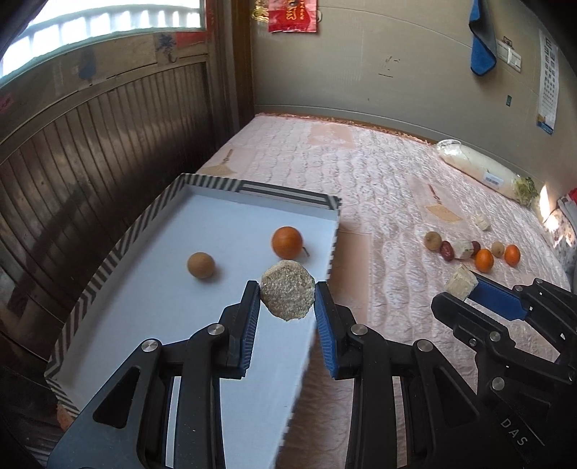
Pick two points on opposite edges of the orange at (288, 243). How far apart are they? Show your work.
Physical size ≈ 3.2 cm
Edge pixels: (271, 243), (303, 243)
Apparent size = 303 − 271 = 32 px
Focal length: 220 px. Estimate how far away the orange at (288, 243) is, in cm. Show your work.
Distance from the camera = focal length × physical size / apparent size = 220 × 3.2 / 32 = 22.0 cm
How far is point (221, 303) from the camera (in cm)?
19.6
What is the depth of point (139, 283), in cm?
20.3
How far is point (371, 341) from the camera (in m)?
0.072
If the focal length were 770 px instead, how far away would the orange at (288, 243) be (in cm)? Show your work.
Distance from the camera = focal length × physical size / apparent size = 770 × 3.2 / 32 = 77.0 cm
